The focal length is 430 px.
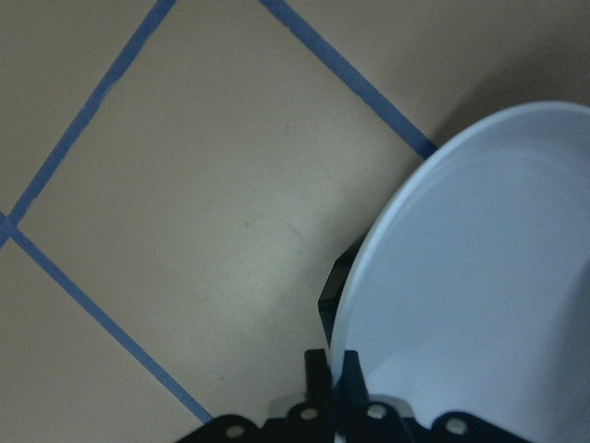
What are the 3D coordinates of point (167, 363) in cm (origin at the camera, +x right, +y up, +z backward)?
(-9.1, -9.8, -29.9)

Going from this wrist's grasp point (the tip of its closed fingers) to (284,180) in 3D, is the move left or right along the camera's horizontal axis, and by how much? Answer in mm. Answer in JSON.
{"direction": "left", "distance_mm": 20}

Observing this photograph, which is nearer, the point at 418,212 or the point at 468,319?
the point at 418,212

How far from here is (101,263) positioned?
29.4 centimetres

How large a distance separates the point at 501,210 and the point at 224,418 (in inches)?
5.91

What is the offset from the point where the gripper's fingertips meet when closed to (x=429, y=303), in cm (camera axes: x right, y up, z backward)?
(4.7, 2.2, -3.2)

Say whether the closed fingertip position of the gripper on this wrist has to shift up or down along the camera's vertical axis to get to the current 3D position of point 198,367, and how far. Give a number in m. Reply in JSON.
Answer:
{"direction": "down", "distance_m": 0.042}

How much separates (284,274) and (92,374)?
0.167 meters

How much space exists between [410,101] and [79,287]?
0.252m

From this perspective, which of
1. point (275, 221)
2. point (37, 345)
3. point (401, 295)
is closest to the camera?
point (401, 295)

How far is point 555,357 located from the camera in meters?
0.217

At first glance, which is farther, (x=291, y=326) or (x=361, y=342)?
(x=291, y=326)

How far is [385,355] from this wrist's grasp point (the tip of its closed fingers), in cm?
3.5

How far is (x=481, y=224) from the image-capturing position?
7.59 inches

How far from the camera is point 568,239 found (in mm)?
207

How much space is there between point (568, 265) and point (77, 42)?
30.8cm

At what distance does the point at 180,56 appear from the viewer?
0.845 ft

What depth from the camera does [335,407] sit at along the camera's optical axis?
134 millimetres

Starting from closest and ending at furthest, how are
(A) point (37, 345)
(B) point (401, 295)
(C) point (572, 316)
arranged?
(B) point (401, 295)
(C) point (572, 316)
(A) point (37, 345)

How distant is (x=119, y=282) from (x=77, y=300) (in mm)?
37

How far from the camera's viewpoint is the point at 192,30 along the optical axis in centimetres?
25.3

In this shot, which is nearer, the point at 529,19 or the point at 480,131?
the point at 480,131

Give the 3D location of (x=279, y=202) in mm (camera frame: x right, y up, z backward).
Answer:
(-11, 13, -263)

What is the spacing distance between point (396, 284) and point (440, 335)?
0.126 feet

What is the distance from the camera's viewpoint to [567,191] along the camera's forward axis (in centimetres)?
19.9

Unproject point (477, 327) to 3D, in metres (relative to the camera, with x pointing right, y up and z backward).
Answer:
(0.087, -0.050, -0.205)

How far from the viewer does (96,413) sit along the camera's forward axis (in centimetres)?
31.8
